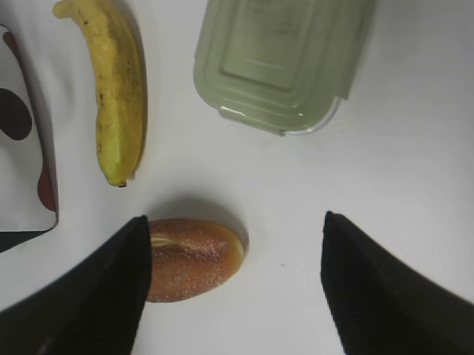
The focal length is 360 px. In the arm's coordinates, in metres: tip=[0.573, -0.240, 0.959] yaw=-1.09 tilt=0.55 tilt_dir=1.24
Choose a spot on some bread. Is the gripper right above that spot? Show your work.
Bread: pixel (196, 253)
Going straight down, the gripper lands at: (318, 187)
Error right in the picture ≈ -0.084 m
Error up in the picture ≈ -0.048 m
Picture right, in the arm's axes = (cos(yaw), sin(yaw)) = (cos(-1.09), sin(-1.09)) = (0.462, -0.887)
Picture up, in the arm's axes = (-sin(yaw), cos(yaw)) = (0.887, 0.462)
Move = error right × picture right + error up × picture up = -0.084 × (0.462, -0.887) + (-0.048) × (0.887, 0.462) = (-0.081, 0.052) m
Goal = tip + move = (0.573, -0.240) + (-0.081, 0.052) = (0.492, -0.188) m
Distance to move = √((-0.081)² + 0.052²) = 0.096 m
Lined up (within 0.02 m)? 0.096 ≥ 0.02, so no
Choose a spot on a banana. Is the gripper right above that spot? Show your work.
Banana: pixel (114, 48)
Going straight down, the gripper lands at: (318, 187)
Error right in the picture ≈ -0.166 m
Error up in the picture ≈ 0.116 m
Picture right, in the arm's axes = (cos(yaw), sin(yaw)) = (cos(-1.09), sin(-1.09)) = (0.462, -0.887)
Picture up, in the arm's axes = (-sin(yaw), cos(yaw)) = (0.887, 0.462)
Move = error right × picture right + error up × picture up = -0.166 × (0.462, -0.887) + 0.116 × (0.887, 0.462) = (0.026, 0.201) m
Goal = tip + move = (0.573, -0.240) + (0.026, 0.201) = (0.599, -0.039) m
Distance to move = √(0.026² + 0.201²) = 0.203 m
Lined up (within 0.02 m)? 0.203 ≥ 0.02, so no
